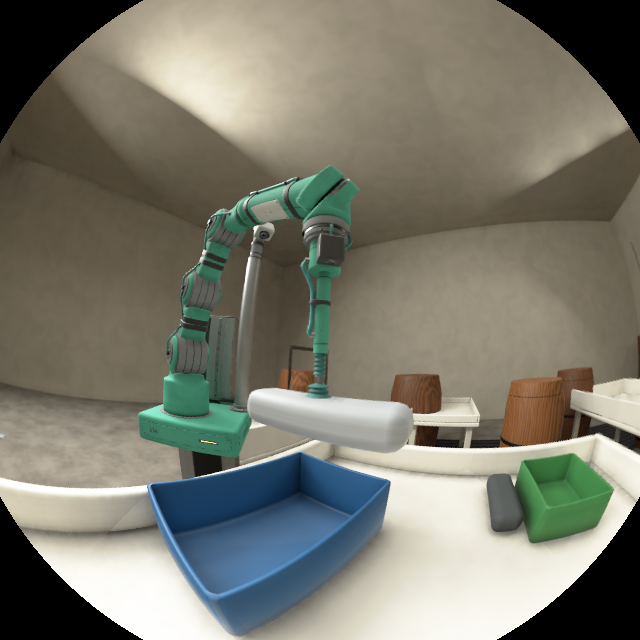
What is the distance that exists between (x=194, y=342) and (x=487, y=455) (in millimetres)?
923

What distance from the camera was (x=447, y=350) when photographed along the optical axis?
378.0cm

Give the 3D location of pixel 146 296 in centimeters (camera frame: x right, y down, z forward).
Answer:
(-340.5, -46.1, 337.2)

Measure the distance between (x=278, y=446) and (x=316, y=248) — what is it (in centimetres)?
156.8

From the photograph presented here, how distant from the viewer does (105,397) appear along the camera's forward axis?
2.445 m

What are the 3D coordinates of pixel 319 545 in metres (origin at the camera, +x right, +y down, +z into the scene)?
(-0.001, 0.263, 0.160)

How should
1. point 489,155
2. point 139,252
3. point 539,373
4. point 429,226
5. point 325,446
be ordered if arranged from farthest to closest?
point 429,226, point 139,252, point 539,373, point 489,155, point 325,446

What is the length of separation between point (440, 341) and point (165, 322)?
5529 millimetres

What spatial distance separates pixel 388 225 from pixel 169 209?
4.789m

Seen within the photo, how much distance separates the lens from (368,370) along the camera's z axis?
15.299 ft

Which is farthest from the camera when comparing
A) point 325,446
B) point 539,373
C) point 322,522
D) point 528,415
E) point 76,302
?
point 539,373

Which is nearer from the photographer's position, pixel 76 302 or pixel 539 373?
pixel 76 302

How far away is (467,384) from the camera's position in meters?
3.418

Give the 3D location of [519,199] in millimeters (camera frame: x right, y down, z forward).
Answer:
(3763, -2273, 2475)

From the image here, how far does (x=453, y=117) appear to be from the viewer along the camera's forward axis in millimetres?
1547

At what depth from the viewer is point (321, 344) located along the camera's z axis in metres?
0.266

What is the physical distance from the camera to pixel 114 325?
278.4cm

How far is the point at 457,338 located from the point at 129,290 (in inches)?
251.90

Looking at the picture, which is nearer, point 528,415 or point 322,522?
point 322,522

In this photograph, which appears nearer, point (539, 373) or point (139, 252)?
point (539, 373)

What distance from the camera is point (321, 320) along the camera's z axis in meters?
0.272

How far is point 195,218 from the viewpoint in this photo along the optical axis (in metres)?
4.027

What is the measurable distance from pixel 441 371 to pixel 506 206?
360.0 centimetres
